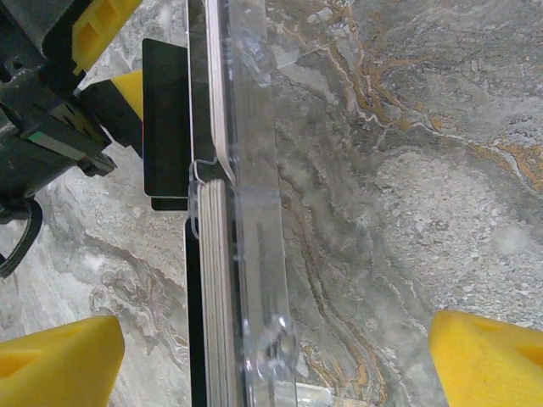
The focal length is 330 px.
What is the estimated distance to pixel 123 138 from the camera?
225 mm

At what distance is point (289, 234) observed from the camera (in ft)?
0.650

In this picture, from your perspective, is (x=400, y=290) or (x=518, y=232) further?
(x=400, y=290)

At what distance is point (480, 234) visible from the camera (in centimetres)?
14.4

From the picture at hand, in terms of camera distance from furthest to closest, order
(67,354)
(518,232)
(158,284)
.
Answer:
1. (158,284)
2. (518,232)
3. (67,354)

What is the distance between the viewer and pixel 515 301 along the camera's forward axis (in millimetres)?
136

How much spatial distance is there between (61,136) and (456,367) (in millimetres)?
168

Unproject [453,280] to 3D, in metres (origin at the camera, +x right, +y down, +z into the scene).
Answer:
(0.082, 0.035, 0.149)

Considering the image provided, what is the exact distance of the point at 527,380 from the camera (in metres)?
0.060

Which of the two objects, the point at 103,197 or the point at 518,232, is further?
the point at 103,197

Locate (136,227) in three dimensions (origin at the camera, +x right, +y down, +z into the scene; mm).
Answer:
(-118, 20, 285)

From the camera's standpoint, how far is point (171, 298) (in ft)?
0.827

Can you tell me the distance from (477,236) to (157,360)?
23.8 cm

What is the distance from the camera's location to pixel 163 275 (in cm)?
26.0

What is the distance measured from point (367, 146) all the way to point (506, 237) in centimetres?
7.6

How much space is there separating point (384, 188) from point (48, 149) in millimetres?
160

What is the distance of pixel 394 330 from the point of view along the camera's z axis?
0.529 ft

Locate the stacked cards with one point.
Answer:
(213, 297)

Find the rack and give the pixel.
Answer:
(254, 170)
